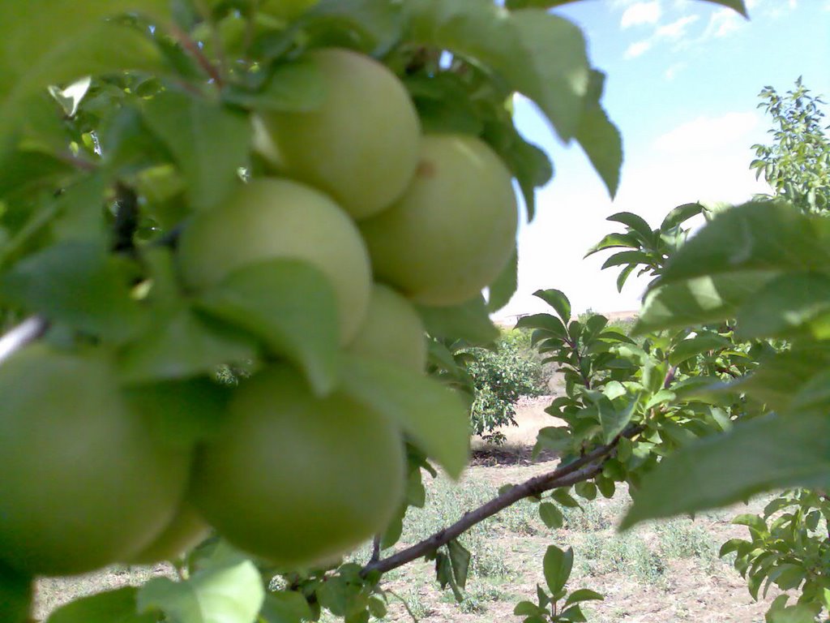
If you measured straight from the unripe green fruit located at column 299, row 471 to point column 4, row 184 with a ruler, what would you get?
88 mm.
I want to know how far point column 182, row 329 is from point column 97, row 268.
21 mm.
What distance is the unripe green fruit located at column 299, row 471 from the camera at?
210 mm.
Is point column 157, row 482 nearer than 400 mm to the camera or not? Return a boolean.
True
